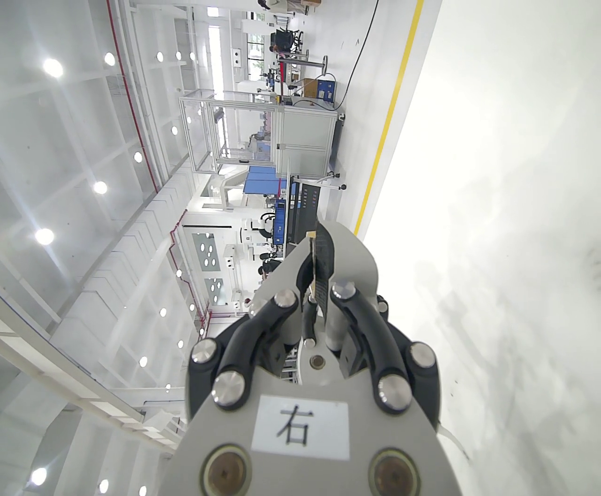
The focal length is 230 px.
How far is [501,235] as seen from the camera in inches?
9.04

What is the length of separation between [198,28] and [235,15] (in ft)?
3.254

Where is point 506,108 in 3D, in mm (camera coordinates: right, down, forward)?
(212, -134, 220)

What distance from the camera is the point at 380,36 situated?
1.851 m

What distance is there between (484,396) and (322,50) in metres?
4.896

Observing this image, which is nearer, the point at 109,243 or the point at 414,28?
the point at 414,28

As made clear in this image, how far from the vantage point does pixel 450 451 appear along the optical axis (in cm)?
28.8

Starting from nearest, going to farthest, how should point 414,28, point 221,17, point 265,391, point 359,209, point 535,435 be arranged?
point 265,391
point 535,435
point 414,28
point 359,209
point 221,17

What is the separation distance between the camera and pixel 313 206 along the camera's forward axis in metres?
3.004

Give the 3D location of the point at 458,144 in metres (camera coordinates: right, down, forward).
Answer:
(0.202, -0.120, 0.283)

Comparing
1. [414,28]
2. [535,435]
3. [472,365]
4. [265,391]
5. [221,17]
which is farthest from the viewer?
[221,17]

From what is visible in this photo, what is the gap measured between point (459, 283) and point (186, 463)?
1.078 feet

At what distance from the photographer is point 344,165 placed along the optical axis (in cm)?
272.7

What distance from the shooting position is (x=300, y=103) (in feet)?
9.573

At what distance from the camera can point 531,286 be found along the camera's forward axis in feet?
0.656

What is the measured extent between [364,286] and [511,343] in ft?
0.773

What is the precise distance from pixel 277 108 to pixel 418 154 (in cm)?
283.0

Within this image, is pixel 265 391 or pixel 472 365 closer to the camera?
pixel 265 391

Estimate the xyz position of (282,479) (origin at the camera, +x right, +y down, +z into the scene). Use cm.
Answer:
(-0.4, 4.9, 4.3)

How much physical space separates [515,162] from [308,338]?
0.855ft

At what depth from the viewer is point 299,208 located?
2.998m

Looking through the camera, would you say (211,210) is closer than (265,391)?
No

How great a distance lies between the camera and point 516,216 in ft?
0.706
